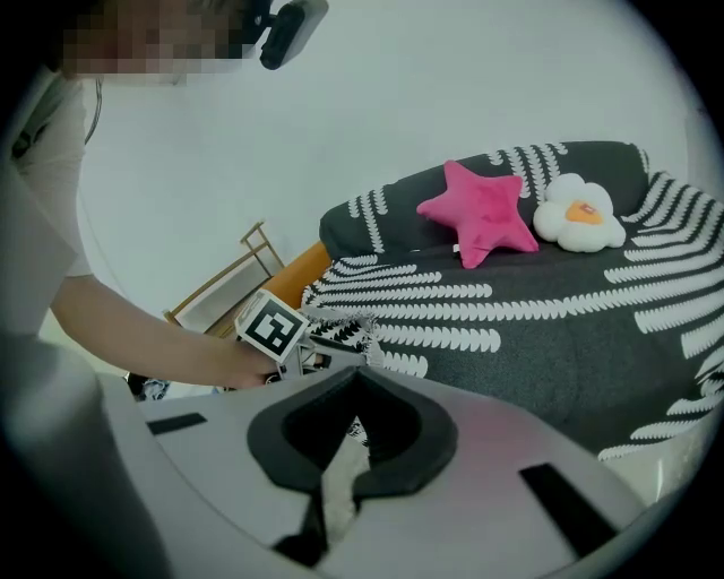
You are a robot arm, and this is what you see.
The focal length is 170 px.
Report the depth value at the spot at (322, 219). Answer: 87.0cm
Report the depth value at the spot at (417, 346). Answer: 31.9cm
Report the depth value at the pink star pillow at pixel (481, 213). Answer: 38.7cm
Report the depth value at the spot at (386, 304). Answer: 45.9cm
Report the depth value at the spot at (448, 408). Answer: 5.6cm
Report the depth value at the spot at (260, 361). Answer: 19.8cm
